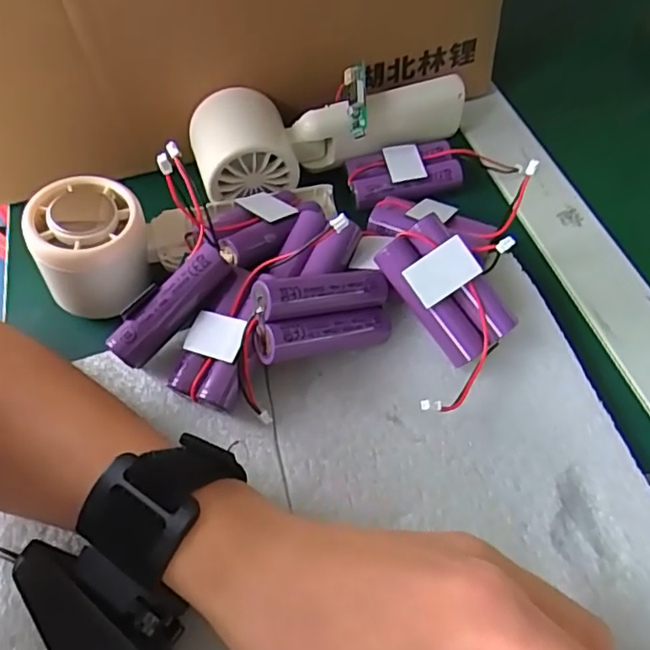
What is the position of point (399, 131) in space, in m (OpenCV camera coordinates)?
(0.045, -0.117, 0.354)

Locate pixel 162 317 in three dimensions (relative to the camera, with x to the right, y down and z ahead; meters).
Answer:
(-0.075, -0.003, 0.267)

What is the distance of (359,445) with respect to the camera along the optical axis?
0.261 metres

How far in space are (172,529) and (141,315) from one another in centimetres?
11.2

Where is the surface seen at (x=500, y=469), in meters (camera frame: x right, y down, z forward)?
(0.076, 0.062, 0.252)

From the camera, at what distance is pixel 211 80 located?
32.9cm

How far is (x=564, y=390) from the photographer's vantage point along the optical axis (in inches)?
10.49

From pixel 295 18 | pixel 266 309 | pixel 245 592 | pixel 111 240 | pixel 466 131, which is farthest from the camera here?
pixel 466 131

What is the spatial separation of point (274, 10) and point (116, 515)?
255 millimetres

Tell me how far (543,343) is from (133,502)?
19.5 centimetres

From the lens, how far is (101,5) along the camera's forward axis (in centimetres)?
27.7

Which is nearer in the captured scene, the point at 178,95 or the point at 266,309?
the point at 266,309

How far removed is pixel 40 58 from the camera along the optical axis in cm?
29.6

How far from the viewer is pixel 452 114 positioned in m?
0.363

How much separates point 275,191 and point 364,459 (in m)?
0.165

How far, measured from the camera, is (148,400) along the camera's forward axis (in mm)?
280

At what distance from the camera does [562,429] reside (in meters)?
0.257

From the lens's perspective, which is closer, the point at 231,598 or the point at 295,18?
the point at 231,598

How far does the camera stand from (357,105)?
1.060 feet

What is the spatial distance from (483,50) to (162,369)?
0.284 metres

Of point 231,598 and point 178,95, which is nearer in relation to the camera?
point 231,598

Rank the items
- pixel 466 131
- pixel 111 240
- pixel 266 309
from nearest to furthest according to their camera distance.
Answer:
pixel 266 309 → pixel 111 240 → pixel 466 131

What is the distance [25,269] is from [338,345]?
0.565 ft
